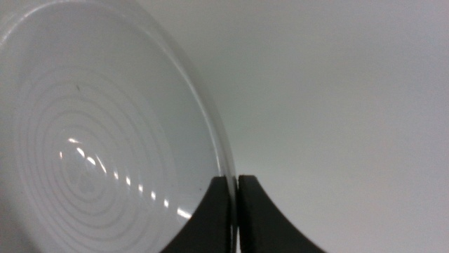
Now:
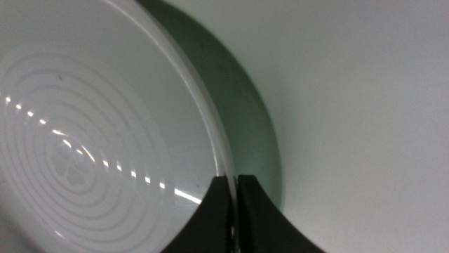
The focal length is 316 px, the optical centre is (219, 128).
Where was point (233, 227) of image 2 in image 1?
on the gripper
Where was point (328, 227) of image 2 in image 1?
hidden
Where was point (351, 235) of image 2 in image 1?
hidden
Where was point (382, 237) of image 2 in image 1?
hidden
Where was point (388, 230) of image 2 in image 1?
hidden
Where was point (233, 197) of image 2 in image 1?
on the gripper
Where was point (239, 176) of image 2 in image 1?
on the gripper
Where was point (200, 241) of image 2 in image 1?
on the gripper
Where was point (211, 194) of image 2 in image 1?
on the gripper
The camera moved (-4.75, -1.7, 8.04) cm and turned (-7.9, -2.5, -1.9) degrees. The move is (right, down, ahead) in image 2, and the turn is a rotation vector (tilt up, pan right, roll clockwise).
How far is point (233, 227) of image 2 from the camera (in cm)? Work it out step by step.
In image 1: it moves with the camera, so can't triangulate
Depth ≈ 10.8 cm
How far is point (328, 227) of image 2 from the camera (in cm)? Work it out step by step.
In image 1: hidden, so can't triangulate
Depth ≈ 16.9 cm
